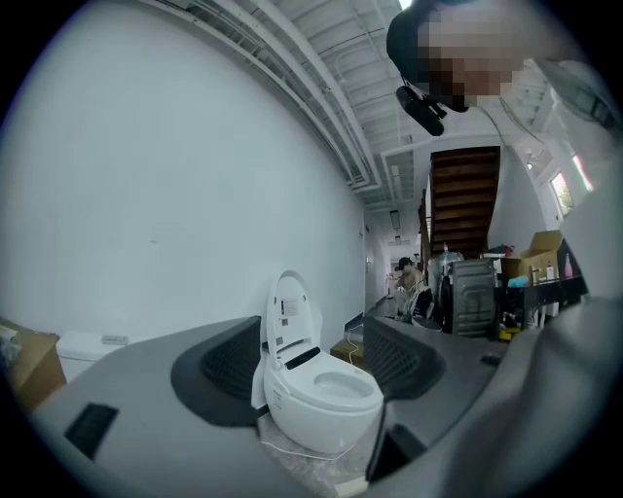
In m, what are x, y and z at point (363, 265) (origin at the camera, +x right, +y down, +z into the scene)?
(0.905, 0.296, 2.546)

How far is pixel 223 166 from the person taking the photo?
24.50 inches

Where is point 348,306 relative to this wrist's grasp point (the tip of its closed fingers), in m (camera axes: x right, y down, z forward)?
(0.463, 0.716, 1.718)

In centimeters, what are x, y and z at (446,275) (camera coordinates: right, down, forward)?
(154.7, 31.7, 134.8)

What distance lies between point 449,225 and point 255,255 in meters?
3.187

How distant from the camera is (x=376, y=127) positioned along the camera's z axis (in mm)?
1479

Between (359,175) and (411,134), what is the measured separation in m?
0.951

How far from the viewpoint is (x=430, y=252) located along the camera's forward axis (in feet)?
8.591

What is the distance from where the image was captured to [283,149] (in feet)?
3.331

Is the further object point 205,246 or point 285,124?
point 285,124

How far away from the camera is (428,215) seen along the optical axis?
111.48 inches

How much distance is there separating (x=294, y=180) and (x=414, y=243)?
4.103 meters

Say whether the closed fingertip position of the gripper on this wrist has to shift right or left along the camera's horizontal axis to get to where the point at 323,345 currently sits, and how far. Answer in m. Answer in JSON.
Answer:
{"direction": "right", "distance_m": 0.092}

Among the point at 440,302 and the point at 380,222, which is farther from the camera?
the point at 380,222

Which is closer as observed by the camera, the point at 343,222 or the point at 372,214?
the point at 343,222

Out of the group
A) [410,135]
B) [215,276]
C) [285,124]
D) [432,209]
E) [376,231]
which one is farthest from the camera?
[376,231]

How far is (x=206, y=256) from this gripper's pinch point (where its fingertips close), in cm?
64.4

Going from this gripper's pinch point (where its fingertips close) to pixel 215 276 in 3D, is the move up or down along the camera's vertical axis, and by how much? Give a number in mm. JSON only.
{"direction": "down", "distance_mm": 72}

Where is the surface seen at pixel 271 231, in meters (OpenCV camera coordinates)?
(-0.257, -0.102, 0.876)

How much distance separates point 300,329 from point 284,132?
149.3 centimetres

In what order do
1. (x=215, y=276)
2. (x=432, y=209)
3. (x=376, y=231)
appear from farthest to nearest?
(x=376, y=231) > (x=432, y=209) > (x=215, y=276)

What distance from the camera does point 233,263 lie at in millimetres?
655

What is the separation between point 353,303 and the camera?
1.985 metres

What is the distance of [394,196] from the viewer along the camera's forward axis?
2608 millimetres

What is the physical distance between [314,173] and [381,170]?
141.6 cm

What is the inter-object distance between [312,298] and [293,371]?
472 mm

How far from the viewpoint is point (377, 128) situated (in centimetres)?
149.3
